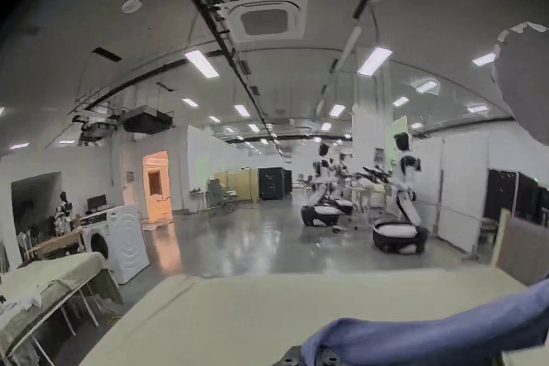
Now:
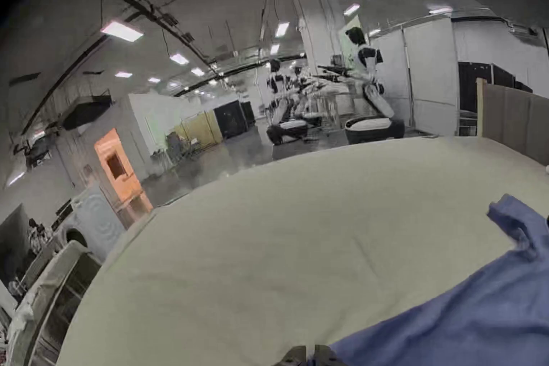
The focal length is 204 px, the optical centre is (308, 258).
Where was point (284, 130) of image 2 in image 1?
[317, 214]
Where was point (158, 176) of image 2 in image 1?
[190, 213]
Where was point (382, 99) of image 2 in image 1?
[413, 208]
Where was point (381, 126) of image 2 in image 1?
[407, 235]
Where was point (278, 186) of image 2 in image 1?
[310, 313]
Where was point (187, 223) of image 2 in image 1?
[226, 320]
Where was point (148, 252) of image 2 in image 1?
[185, 332]
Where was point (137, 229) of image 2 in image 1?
[171, 292]
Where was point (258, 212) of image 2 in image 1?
[292, 341]
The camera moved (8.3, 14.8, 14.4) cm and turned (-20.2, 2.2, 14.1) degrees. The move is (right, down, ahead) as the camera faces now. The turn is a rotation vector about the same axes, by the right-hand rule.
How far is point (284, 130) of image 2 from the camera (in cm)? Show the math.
Same point in image 1: (317, 214)
Lens distortion: too large to triangulate
Depth ~ 294.8 cm
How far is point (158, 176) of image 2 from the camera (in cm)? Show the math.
Same point in image 1: (190, 213)
Lens distortion: too large to triangulate
Depth ~ 490.5 cm
